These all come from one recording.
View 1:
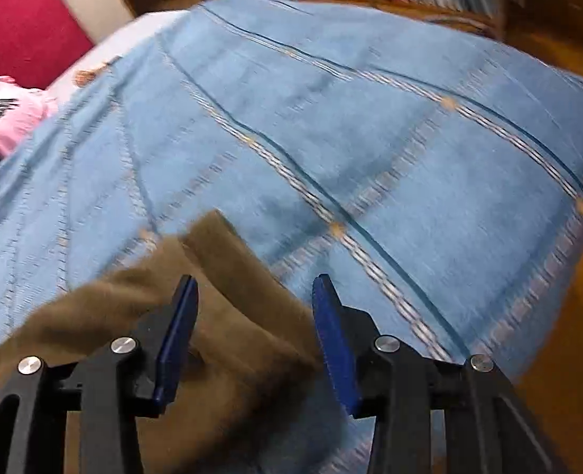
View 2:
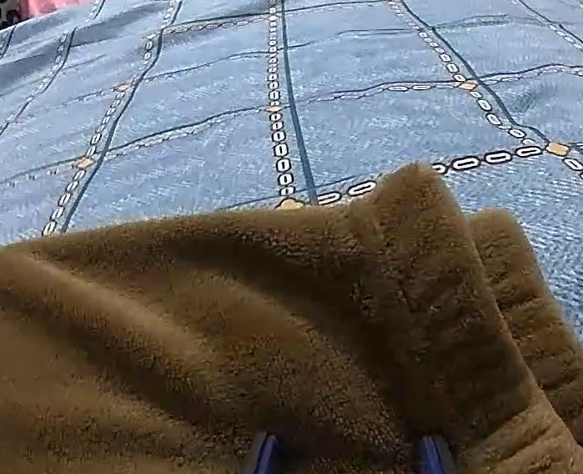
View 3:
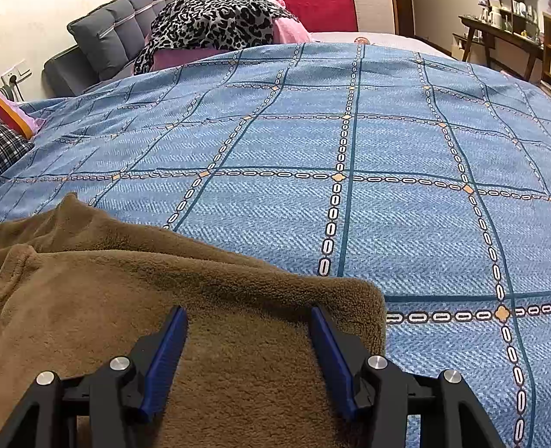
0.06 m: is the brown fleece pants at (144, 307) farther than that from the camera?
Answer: yes
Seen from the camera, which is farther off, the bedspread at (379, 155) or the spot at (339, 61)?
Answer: the spot at (339, 61)
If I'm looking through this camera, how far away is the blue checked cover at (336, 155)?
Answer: 0.25 m
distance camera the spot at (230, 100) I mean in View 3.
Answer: 0.40 m
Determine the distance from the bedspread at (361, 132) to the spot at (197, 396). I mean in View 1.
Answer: 0.22 m
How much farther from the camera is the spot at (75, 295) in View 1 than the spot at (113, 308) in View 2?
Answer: 0.06 m
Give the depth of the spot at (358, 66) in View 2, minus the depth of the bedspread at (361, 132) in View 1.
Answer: 0.12 m
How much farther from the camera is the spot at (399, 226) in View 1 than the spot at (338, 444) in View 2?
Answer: 0.09 m
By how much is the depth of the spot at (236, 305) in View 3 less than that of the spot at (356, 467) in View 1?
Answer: 0.02 m
